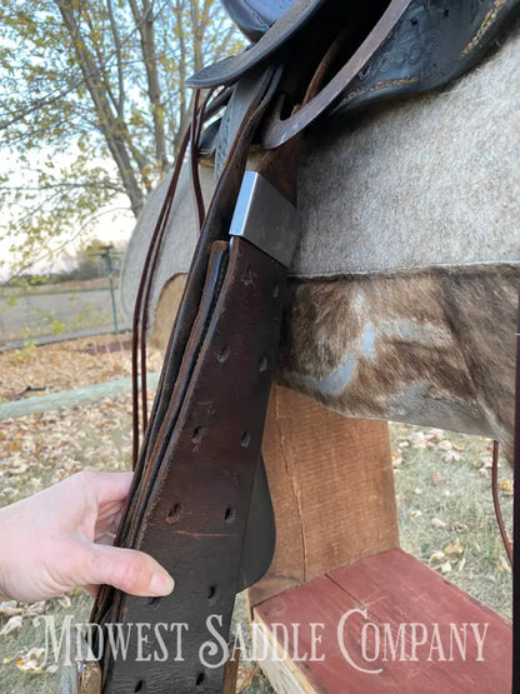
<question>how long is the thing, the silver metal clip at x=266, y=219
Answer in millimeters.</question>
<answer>80</answer>
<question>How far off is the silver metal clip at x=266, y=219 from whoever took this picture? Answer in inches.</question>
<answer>20.9</answer>
